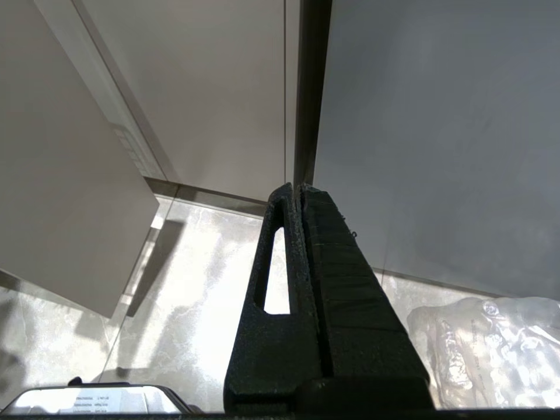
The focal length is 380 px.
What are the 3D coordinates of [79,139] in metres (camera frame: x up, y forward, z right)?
(0.107, 0.561, -0.306)

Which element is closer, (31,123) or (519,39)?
(519,39)

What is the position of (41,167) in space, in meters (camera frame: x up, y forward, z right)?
(0.058, 0.496, -0.324)

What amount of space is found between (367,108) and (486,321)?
56.7 cm

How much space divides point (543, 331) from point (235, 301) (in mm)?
607

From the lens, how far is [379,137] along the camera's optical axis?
0.473m

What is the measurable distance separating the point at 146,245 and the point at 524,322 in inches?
32.14

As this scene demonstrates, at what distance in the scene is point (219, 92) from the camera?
0.579m

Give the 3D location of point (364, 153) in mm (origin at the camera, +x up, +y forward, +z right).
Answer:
(75, 509, 114)

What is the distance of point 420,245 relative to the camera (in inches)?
27.49

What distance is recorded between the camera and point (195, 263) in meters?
0.866

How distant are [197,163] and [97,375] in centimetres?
49.4

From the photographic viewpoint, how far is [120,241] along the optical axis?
29.30 inches

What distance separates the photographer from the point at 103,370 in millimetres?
772

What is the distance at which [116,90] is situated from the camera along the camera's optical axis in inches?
25.29

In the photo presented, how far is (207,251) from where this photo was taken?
87.7 centimetres

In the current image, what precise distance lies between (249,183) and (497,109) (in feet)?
1.689

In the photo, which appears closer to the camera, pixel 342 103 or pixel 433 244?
pixel 342 103

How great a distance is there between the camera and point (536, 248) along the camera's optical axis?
0.595 m

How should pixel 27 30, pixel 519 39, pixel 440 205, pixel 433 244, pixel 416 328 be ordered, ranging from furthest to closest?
1. pixel 416 328
2. pixel 433 244
3. pixel 440 205
4. pixel 27 30
5. pixel 519 39

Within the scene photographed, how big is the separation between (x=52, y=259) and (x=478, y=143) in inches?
23.98

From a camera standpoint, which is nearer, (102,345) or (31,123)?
(31,123)

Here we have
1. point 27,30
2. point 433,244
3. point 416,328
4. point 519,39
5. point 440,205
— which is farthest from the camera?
point 416,328
